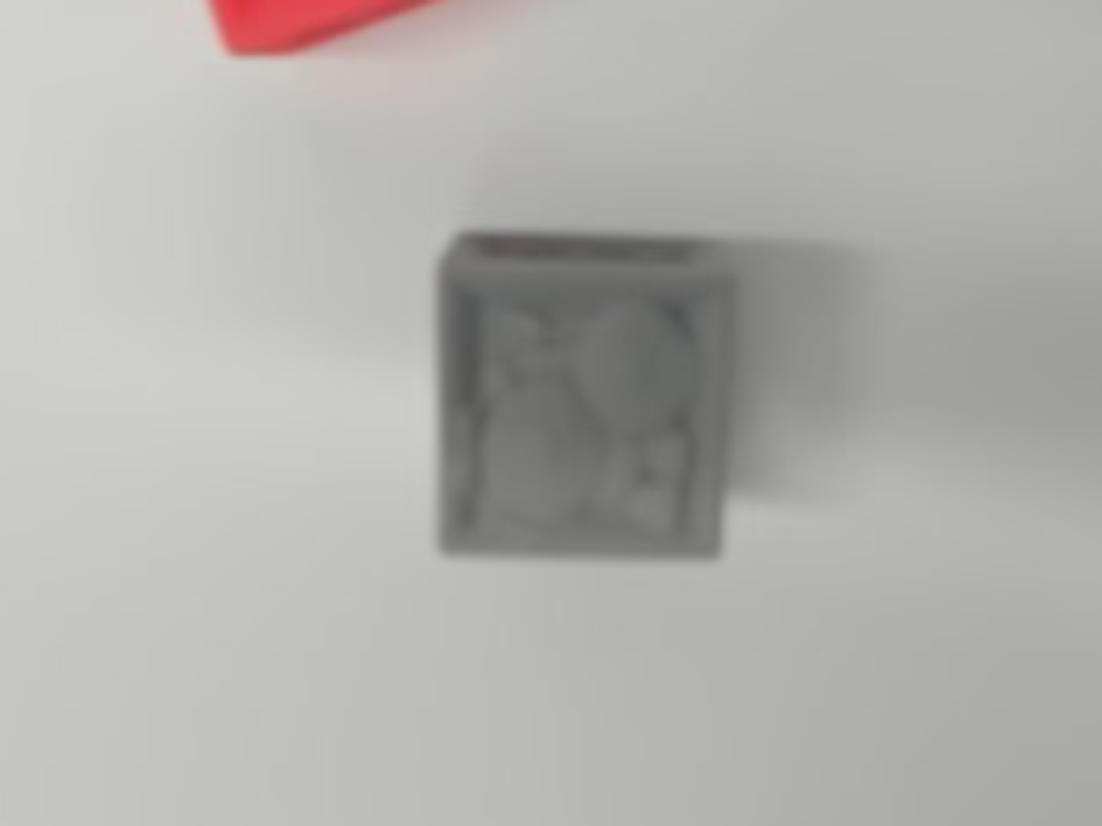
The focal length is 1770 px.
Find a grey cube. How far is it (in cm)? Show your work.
Position in the image: (585, 348)
Edges: (446, 395), (729, 395)
Size in the image = 729 - 446 = 283 px
True size ≈ 5.2 cm
Depth = focal length × true size / size in the image = 1770 × 5.2 / 283 = 32.5 cm
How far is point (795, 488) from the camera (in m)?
0.378
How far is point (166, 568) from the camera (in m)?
0.384
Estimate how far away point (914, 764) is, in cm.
39.5
